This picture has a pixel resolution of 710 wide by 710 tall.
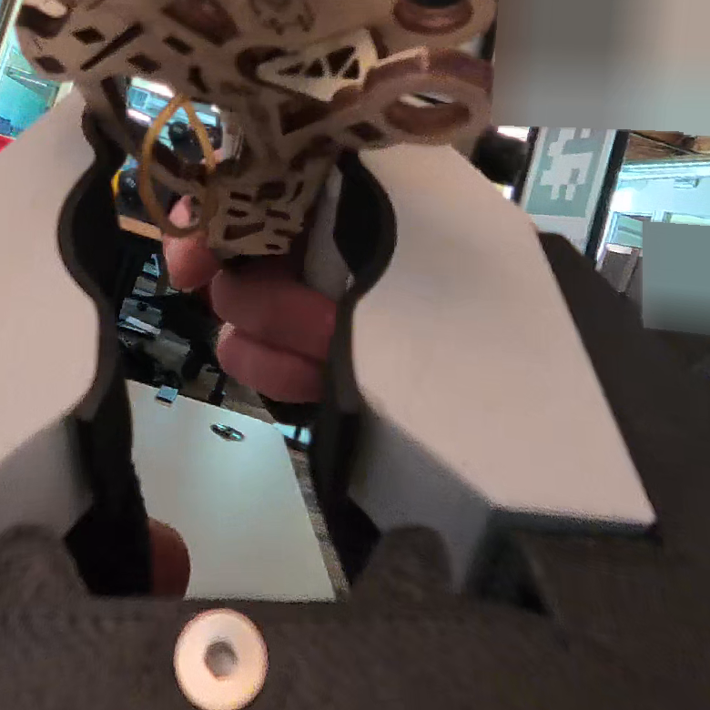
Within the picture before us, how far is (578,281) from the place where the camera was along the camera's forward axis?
92mm

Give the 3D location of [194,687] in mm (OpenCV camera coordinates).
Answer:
(-11, 21, 56)

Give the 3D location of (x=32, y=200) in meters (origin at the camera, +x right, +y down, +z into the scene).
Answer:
(-0.042, -0.020, 0.090)

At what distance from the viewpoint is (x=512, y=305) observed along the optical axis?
0.087 m

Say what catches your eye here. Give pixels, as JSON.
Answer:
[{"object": "rubber band", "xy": [176, 167]}]

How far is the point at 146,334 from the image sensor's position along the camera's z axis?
381.3 cm

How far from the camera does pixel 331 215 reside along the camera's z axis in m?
0.232

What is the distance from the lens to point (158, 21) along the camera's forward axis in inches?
3.45

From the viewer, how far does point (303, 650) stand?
0.188 feet

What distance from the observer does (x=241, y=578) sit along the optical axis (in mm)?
509

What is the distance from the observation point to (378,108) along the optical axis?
0.095 metres
